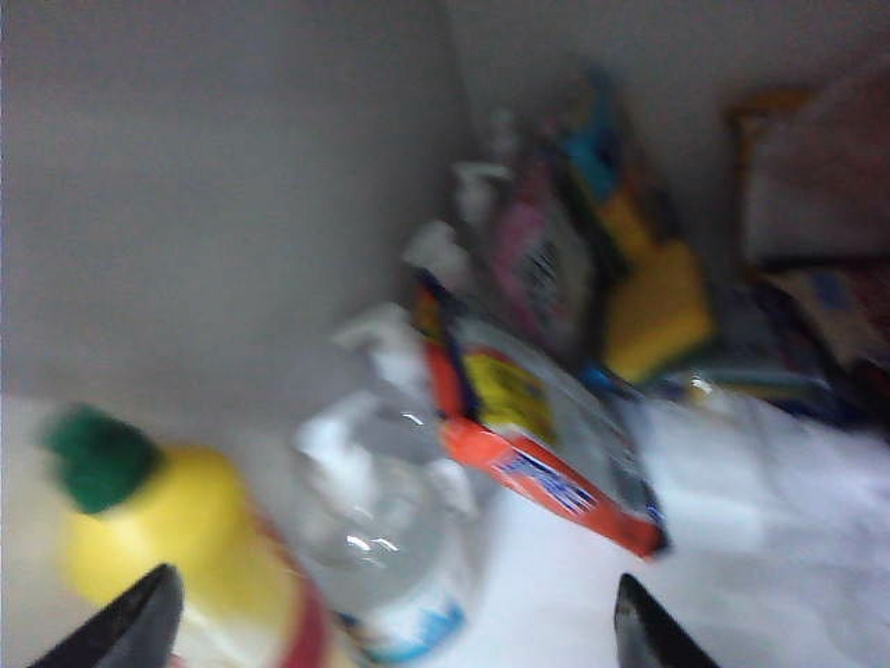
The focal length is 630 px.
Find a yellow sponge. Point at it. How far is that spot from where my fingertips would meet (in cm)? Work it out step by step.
Where the fingertips would meet: pixel (393, 578), depth ~ 9.6 cm
Yellow sponge: pixel (659, 320), depth ~ 43.6 cm
Forward = object depth - fingertip depth = 43.6 - 9.6 = 34.0 cm
Right of the fingertips ~ 15.1 cm
Down from the fingertips ~ -4.5 cm
Total distance = sqrt(forward**2 + right**2 + down**2) = sqrt(34.0**2 + 15.1**2 + (-4.5)**2) = 37.5 cm
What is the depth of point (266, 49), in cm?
32.9
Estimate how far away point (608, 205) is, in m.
0.495
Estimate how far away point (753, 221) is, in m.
0.513
